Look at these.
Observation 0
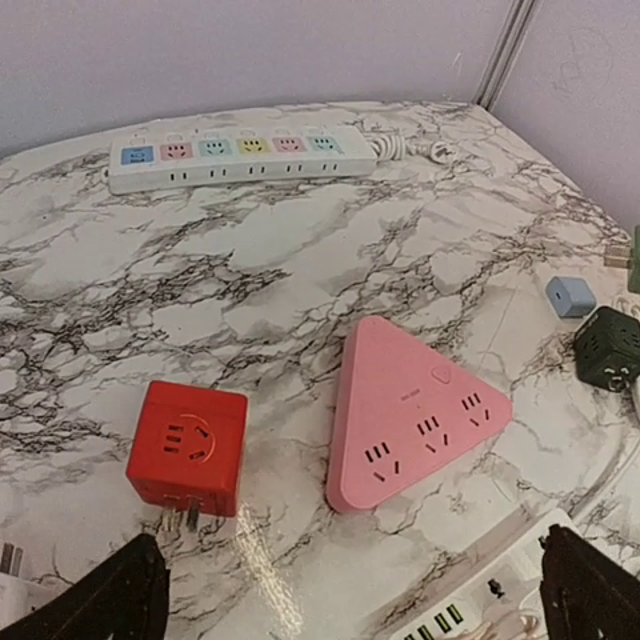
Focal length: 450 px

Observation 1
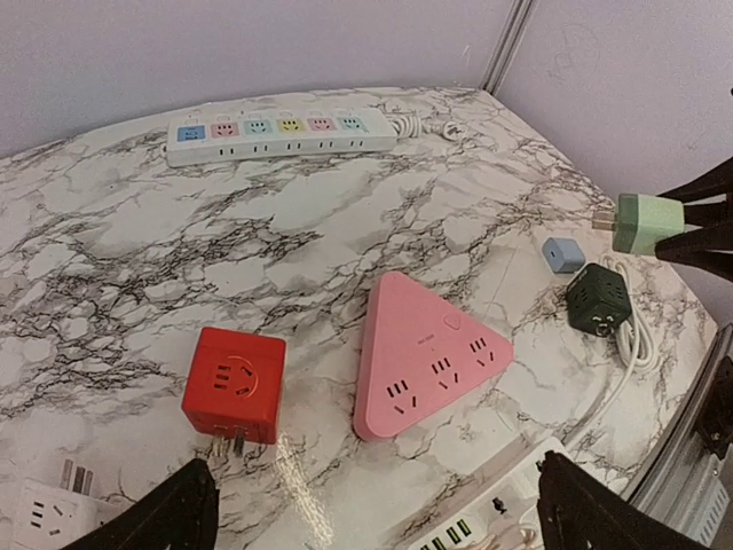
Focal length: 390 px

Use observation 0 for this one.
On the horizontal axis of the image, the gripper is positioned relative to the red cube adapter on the right.
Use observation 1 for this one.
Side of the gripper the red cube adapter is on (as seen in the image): left
